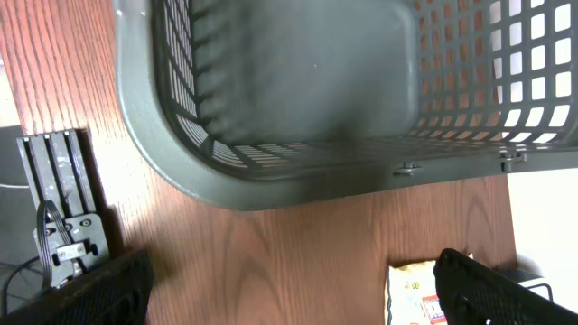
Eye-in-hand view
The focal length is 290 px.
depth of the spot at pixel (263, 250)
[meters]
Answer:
0.459 m
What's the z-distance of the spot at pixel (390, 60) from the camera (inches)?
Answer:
18.8 in
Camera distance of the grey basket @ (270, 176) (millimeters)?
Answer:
177 mm
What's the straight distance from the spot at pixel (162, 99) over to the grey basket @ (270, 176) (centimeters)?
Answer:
7.3 cm
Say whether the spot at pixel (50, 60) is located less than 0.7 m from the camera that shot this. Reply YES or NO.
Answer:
YES
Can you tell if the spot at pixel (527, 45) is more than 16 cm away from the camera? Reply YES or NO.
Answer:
YES
